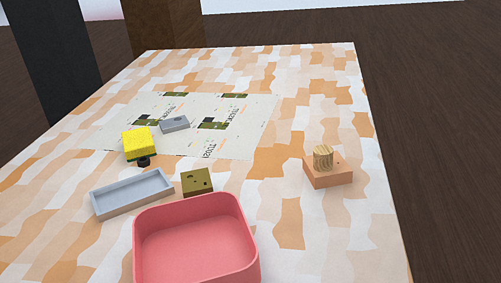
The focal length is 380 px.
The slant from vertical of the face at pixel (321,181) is 0°.
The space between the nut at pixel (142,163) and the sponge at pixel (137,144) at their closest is 0.9 centimetres.
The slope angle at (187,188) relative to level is 1°.
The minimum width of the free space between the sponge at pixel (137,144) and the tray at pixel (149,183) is 7.6 centimetres.
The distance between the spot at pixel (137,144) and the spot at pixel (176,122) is 14.0 centimetres.
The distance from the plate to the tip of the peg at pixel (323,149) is 3.9 centimetres.
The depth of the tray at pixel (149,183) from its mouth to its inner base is 1.0 centimetres.
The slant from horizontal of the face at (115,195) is 0°.
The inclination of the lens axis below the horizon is 30°.
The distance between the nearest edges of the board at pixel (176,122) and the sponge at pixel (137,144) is 2.9 centimetres.
